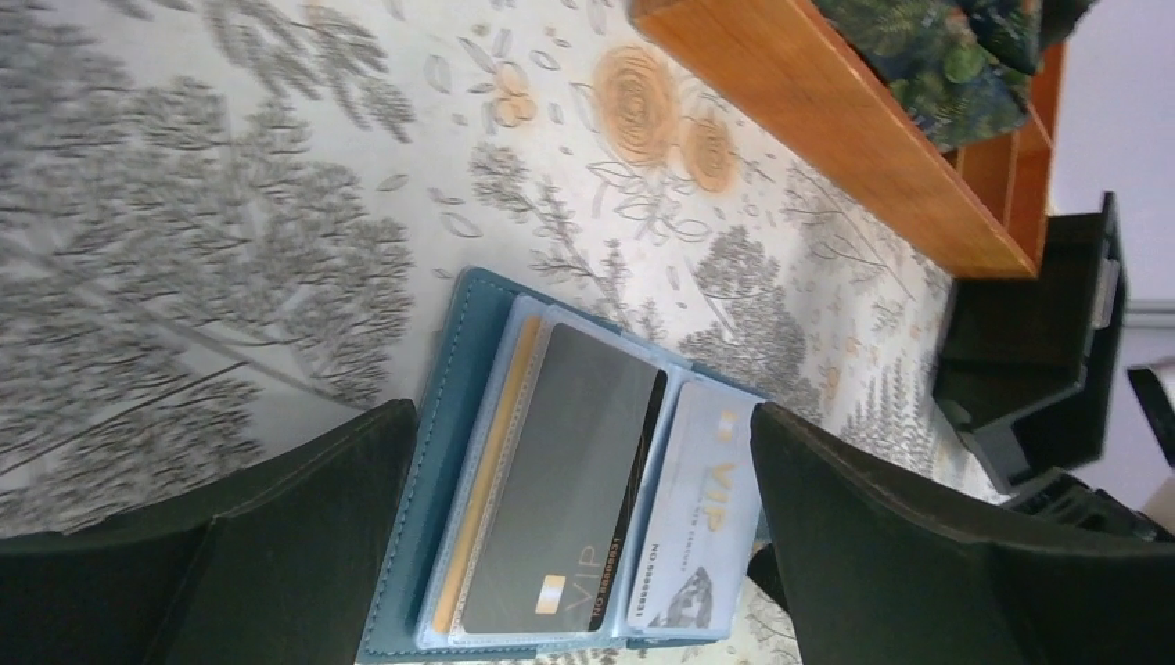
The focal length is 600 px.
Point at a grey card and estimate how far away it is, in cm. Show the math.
Pixel: (545, 567)
Edges: (524, 632), (614, 348)
Apparent size = √((614 − 524)² + (632 − 348)²) = 298 px
True size ≈ 8.4 cm
Depth = focal length × true size / apparent size = 600 × 8.4 / 298 = 16.9 cm
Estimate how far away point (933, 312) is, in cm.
39.3
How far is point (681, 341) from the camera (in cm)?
22.2
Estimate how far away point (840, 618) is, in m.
0.098
